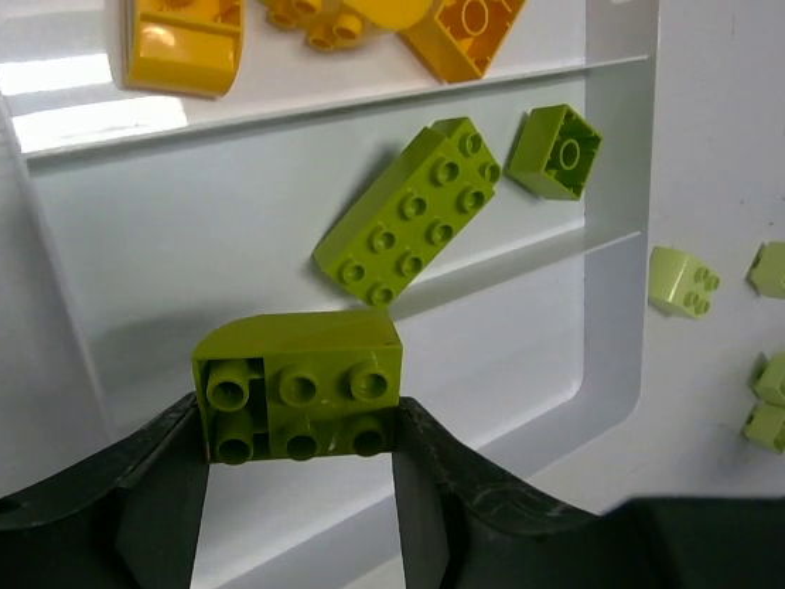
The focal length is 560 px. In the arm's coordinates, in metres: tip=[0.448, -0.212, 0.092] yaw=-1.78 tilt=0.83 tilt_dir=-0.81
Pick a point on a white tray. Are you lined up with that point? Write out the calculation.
White tray: at (615, 283)
Where the gripper would land if it went straight down: (301, 407)
Offset right in the image ≈ 0.220 m
Offset up in the image ≈ 0.014 m
Image right, in the arm's axes = (cos(yaw), sin(yaw)) = (cos(-1.78), sin(-1.78)) = (-0.208, -0.978)
Image up, in the arm's axes = (-sin(yaw), cos(yaw)) = (0.978, -0.208)
Move = offset right × image right + offset up × image up = 0.220 × (-0.208, -0.978) + 0.014 × (0.978, -0.208) = (-0.032, -0.218) m
New position = tip + move = (0.448, -0.212) + (-0.032, -0.218) = (0.416, -0.430) m
Length of the move = √((-0.032)² + (-0.218)²) = 0.220 m
Lined up (within 0.02 m)? 0.220 ≥ 0.02, so no
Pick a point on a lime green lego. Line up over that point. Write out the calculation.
Lime green lego: at (299, 371)
Where the gripper would land if it went straight down: (301, 407)
Offset right in the image ≈ -0.009 m
Offset up in the image ≈ 0.015 m
Image right, in the arm's axes = (cos(yaw), sin(yaw)) = (cos(-1.78), sin(-1.78)) = (-0.208, -0.978)
Image up, in the arm's axes = (-sin(yaw), cos(yaw)) = (0.978, -0.208)
Move = offset right × image right + offset up × image up = -0.009 × (-0.208, -0.978) + 0.015 × (0.978, -0.208) = (0.017, 0.006) m
New position = tip + move = (0.448, -0.212) + (0.017, 0.006) = (0.465, -0.206) m
Length of the move = √(0.017² + 0.006²) = 0.018 m
Already lined up (within 0.02 m)? 0.018 < 0.02, so yes
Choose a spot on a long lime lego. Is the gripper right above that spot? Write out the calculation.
Long lime lego: at (410, 213)
Where the gripper would land if it went straight down: (301, 407)
Offset right in the image ≈ 0.067 m
Offset up in the image ≈ 0.051 m
Image right, in the arm's axes = (cos(yaw), sin(yaw)) = (cos(-1.78), sin(-1.78)) = (-0.208, -0.978)
Image up, in the arm's axes = (-sin(yaw), cos(yaw)) = (0.978, -0.208)
Move = offset right × image right + offset up × image up = 0.067 × (-0.208, -0.978) + 0.051 × (0.978, -0.208) = (0.036, -0.076) m
New position = tip + move = (0.448, -0.212) + (0.036, -0.076) = (0.484, -0.288) m
Length of the move = √(0.036² + (-0.076)²) = 0.084 m
Lined up (within 0.02 m)? 0.084 ≥ 0.02, so no
